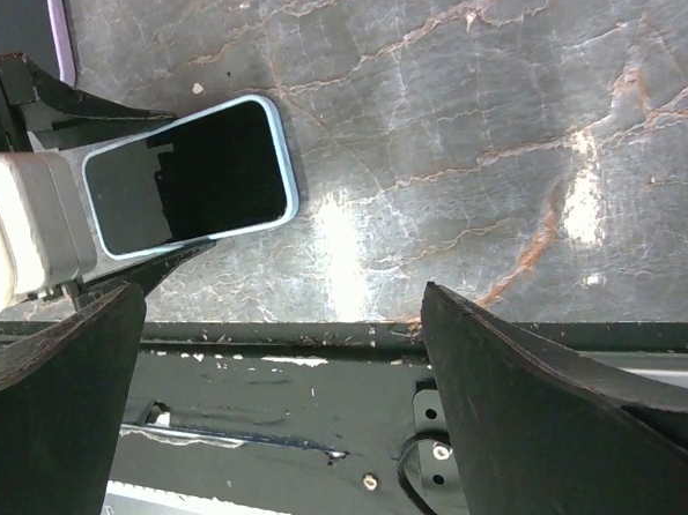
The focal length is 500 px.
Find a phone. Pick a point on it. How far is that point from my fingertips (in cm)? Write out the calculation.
Where the fingertips would meet: pixel (281, 297), depth: about 14.9 cm
Phone: pixel (190, 185), depth: about 31.0 cm
Ahead = object depth - fingertip depth = 31.0 - 14.9 = 16.1 cm
Right of the fingertips: about -5.9 cm
Down from the fingertips: about -5.1 cm
Distance = sqrt(ahead^2 + right^2 + down^2) = sqrt(16.1^2 + (-5.9)^2 + (-5.1)^2) = 17.9 cm
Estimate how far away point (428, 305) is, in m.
0.142
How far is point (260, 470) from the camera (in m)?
0.337
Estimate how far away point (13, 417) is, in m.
0.079
